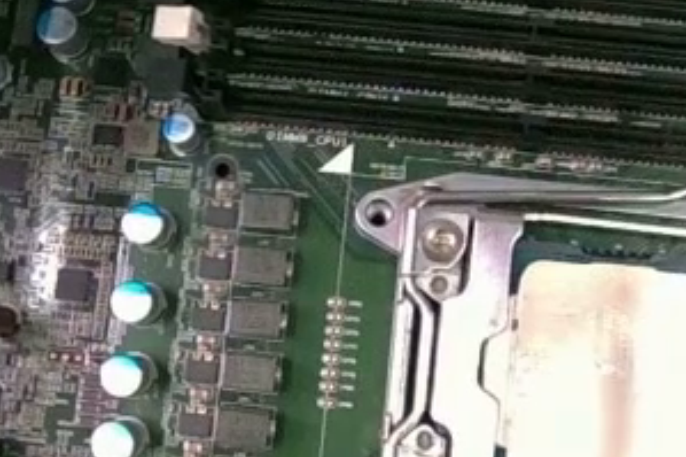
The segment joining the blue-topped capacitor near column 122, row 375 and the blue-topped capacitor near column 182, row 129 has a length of 0.048m.
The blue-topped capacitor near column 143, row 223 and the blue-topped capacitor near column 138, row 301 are 0.015m apart.
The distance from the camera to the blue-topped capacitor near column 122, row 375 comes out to 0.171m.
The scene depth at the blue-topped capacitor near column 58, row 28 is 0.181m.
